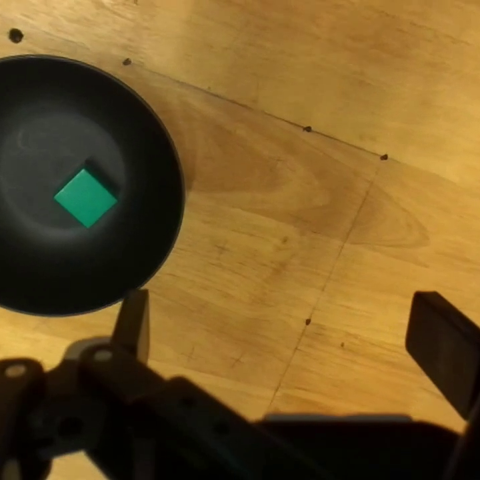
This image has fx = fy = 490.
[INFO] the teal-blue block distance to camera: 34.8 centimetres.
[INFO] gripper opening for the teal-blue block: 3.3 centimetres.
